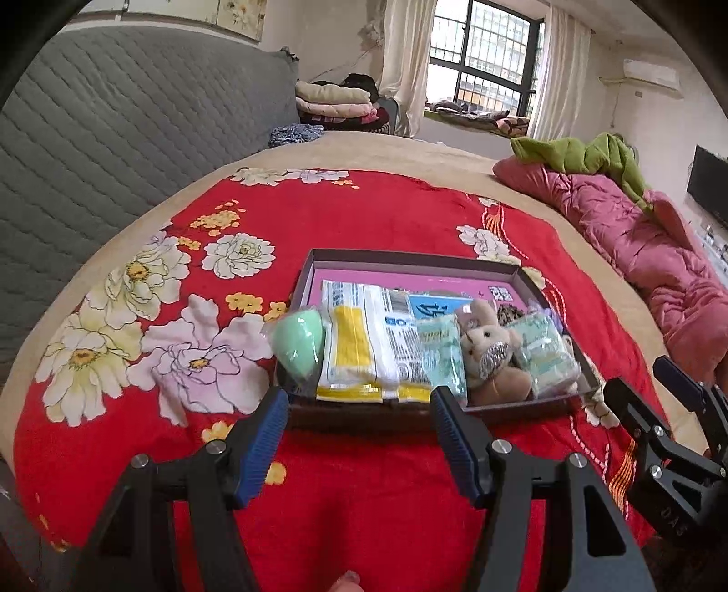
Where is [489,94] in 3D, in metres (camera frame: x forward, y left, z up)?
(2.362, -1.598, 2.784)

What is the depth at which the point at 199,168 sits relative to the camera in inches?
25.06

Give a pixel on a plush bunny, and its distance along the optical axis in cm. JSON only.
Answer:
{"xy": [489, 346], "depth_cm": 19.3}

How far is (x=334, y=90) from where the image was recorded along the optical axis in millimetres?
1337

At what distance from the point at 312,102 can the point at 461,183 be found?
1.277 metres

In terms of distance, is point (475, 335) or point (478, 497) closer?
point (478, 497)

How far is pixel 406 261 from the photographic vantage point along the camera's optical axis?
0.356 m

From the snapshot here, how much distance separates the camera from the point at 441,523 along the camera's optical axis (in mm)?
151

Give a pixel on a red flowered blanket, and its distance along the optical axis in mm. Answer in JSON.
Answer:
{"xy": [364, 214], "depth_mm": 472}

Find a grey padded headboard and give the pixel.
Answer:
[114, 137]

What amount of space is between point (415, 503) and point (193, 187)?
2.563 ft

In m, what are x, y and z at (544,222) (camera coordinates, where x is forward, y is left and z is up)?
(0.583, -0.479, 0.252)

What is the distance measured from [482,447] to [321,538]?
0.440 feet

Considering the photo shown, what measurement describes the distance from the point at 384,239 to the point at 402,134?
2263mm

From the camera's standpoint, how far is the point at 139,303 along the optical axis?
0.835 ft

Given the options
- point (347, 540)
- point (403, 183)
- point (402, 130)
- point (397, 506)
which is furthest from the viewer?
point (402, 130)

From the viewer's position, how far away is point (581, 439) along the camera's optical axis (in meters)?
0.196

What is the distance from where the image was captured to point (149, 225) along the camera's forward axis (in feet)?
1.329

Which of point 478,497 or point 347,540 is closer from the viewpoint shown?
point 478,497

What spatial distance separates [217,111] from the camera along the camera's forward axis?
64.1 cm
